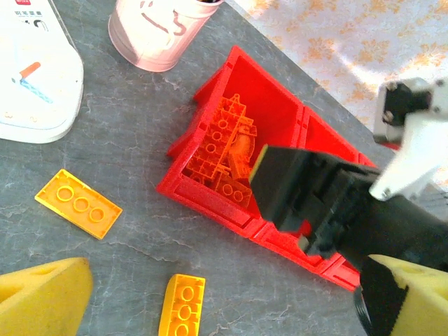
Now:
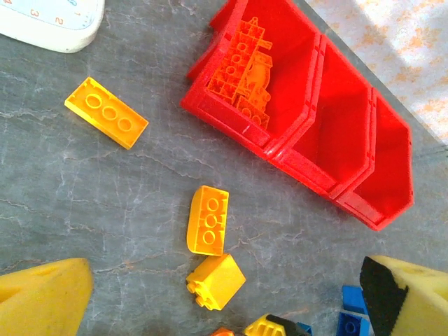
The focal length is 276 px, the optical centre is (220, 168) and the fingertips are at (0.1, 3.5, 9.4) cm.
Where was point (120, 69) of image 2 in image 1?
[98, 154]
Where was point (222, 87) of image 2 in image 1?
[201, 165]
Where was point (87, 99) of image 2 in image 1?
[58, 193]
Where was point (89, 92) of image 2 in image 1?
[61, 185]
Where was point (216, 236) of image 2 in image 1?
[190, 328]
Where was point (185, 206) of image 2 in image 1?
[160, 293]
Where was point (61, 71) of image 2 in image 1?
[35, 163]
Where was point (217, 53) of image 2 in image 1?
[192, 142]
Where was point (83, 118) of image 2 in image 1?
[54, 211]
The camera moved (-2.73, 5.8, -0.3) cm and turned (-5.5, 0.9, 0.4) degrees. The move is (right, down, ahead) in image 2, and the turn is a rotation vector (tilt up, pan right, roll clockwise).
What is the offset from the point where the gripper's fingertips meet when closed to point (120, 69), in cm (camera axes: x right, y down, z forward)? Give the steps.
In image 1: (98, 154)
Lens distortion: small
Without the rotation = (98, 154) rotated by (5.5, -0.9, -0.4) degrees = (91, 128)
Disparity in y = 128 − 69 = 59 px
Pixels from centre = 128 − 168 = -40 px
Depth = (focal length × move down − pixels from centre × move ahead) ÷ disparity = (276 × 5.8 − (-40) × (-0.3)) ÷ 59 = (1600.8 − 12) ÷ 59 = 1588.8 ÷ 59 = 26.9 cm
Right of the camera = (x − centre x) × depth ÷ focal length = (120 − 220) × 26.9 ÷ 276 = -9.7 cm
Down from the camera = (y − centre y) × depth ÷ focal length = (69 − 168) × 26.9 ÷ 276 = -9.6 cm
From the fingertips = (right, down, depth) − fingertips = (-9.7, -9.6, 26.9) − (0.1, 3.5, 9.4) = (-9.8, -13.1, 17.5) cm
Between the fingers? no
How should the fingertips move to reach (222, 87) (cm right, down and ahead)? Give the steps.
In image 1: (201, 165)
Lens distortion: small
Without the rotation = (201, 165) rotated by (5.5, -0.9, -0.4) degrees = (196, 139)
Disparity in y = 139 − 87 = 52 px
Pixels from centre = 139 − 168 = -29 px
Depth = (focal length × move down − pixels from centre × move ahead) ÷ disparity = (276 × 5.8 − (-29) × (-0.3)) ÷ 52 = (1600.8 − 8.7) ÷ 52 = 1592.1 ÷ 52 = 30.6 cm
Right of the camera = (x − centre x) × depth ÷ focal length = (222 − 220) × 30.6 ÷ 276 = 0.2 cm
Down from the camera = (y − centre y) × depth ÷ focal length = (87 − 168) × 30.6 ÷ 276 = -9.0 cm
From the fingertips = (right, down, depth) − fingertips = (0.2, -9.0, 30.6) − (0.1, 3.5, 9.4) = (0.1, -12.5, 21.2) cm
Between the fingers? no
